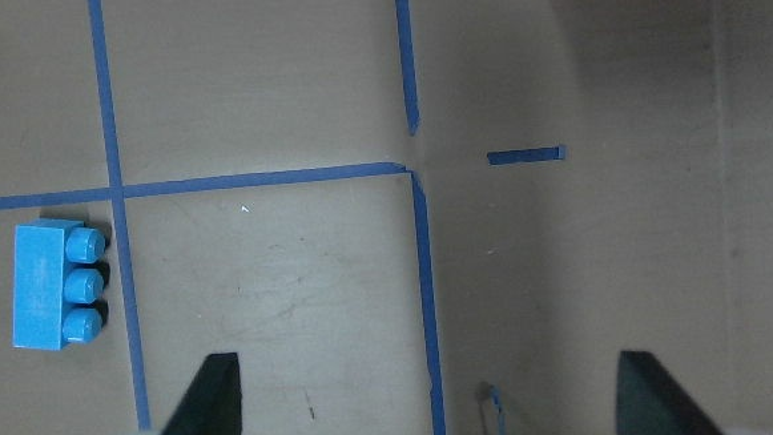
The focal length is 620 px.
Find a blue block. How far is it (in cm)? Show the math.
Position in the image: (55, 250)
Edges: (57, 349), (60, 220)
Apparent span = √((60 - 57)² + (349 - 220)²) = 129 px
True span ≈ 10.0 cm
Distance = focal length · true span / apparent span = 620 · 10.0 / 129 = 48.1 cm
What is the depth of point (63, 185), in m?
0.51
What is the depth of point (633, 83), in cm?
48.9
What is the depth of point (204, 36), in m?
0.49
